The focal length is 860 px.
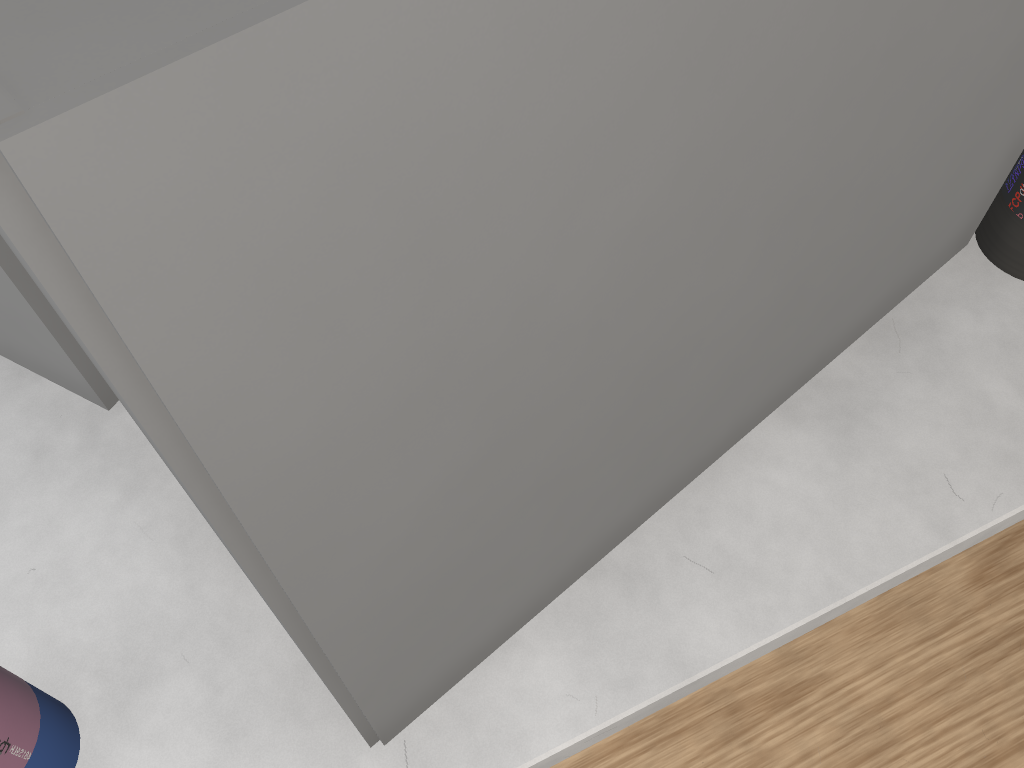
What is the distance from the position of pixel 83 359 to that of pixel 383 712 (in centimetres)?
26.0

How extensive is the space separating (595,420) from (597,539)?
0.121 meters

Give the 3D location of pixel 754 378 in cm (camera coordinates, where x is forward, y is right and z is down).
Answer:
(42.9, 12.1, -0.3)

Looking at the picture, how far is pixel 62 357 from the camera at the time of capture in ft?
1.542

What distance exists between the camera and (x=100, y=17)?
128 millimetres

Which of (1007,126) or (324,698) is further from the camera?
(1007,126)

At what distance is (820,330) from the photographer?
1.496ft

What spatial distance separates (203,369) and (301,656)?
29.9 cm

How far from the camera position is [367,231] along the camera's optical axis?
171mm

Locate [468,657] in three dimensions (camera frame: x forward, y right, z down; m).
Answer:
(0.402, -0.020, 0.128)

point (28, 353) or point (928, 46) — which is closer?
point (928, 46)

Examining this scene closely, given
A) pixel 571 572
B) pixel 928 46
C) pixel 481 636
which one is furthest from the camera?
pixel 571 572

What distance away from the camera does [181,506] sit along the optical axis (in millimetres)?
474

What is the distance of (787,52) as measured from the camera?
240mm

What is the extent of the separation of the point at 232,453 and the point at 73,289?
58 millimetres

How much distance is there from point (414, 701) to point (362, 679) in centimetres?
7.1

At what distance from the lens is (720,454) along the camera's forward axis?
481 mm

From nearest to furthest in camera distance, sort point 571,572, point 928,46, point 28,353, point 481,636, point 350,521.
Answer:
point 350,521, point 928,46, point 481,636, point 571,572, point 28,353

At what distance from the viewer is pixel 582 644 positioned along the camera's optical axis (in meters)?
0.426

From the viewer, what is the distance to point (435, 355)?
21.6 cm

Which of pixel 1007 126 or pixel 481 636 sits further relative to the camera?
pixel 1007 126

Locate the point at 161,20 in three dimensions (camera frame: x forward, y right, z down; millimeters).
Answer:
(127, -52, -54)

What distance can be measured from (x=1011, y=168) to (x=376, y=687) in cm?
46.7
